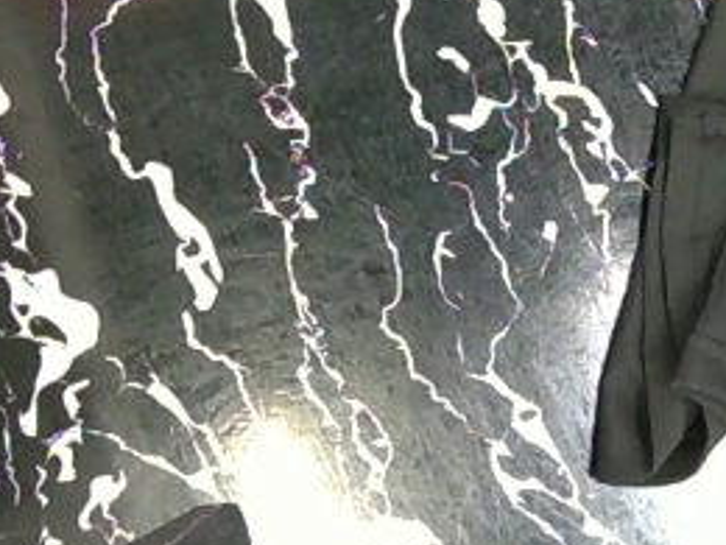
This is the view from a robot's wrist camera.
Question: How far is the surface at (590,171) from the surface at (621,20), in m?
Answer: 0.054 m.

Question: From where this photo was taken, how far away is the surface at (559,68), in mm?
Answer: 387 mm.

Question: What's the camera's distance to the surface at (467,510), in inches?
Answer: 15.2 in.

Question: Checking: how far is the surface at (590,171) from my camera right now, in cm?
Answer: 38.5 cm.

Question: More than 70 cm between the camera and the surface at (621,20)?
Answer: No.

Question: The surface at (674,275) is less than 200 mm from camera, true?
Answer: No.

